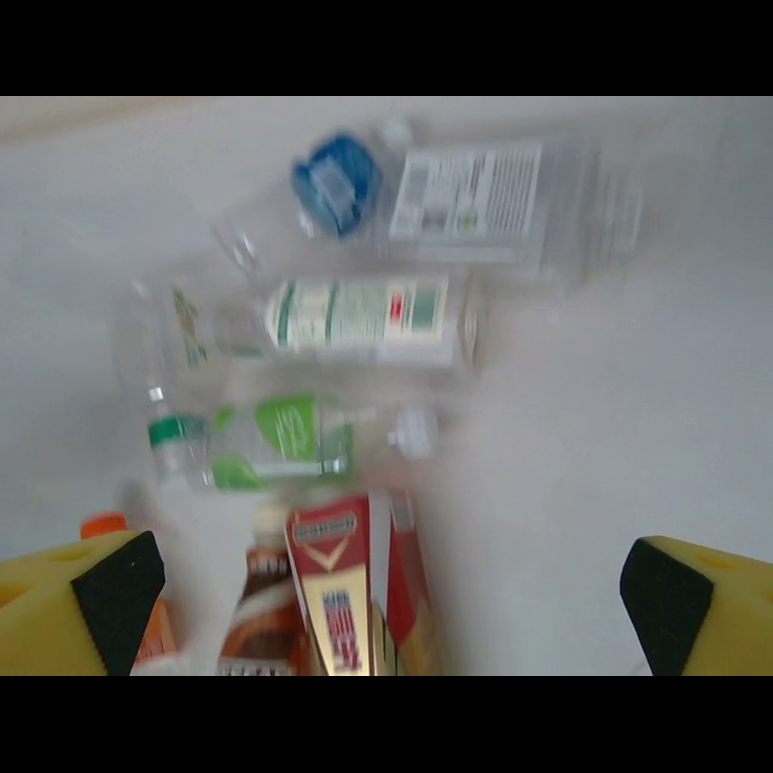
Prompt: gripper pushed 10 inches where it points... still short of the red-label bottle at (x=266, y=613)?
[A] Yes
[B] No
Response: B

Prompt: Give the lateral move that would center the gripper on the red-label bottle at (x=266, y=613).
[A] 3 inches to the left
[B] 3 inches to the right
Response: A

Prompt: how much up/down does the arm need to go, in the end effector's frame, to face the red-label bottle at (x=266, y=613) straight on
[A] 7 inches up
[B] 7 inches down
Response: B

